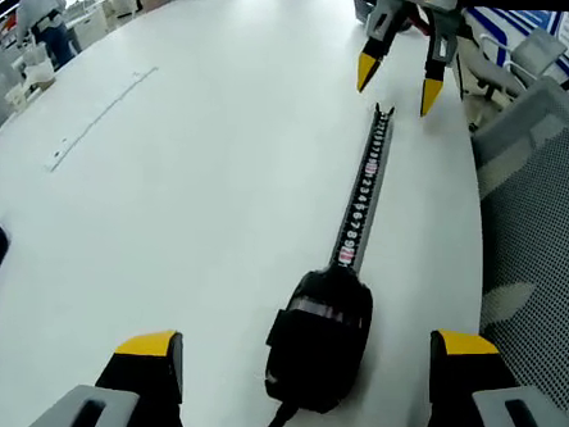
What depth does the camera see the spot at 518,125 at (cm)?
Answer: Maybe 22.9 cm.
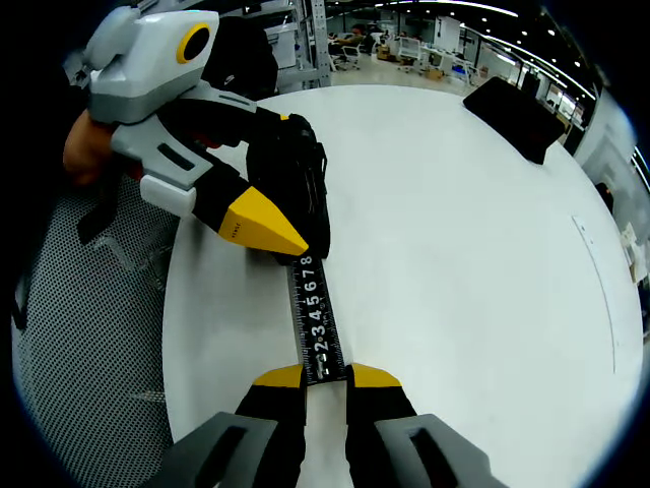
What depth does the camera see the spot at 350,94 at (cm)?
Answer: Maybe 34.9 cm.
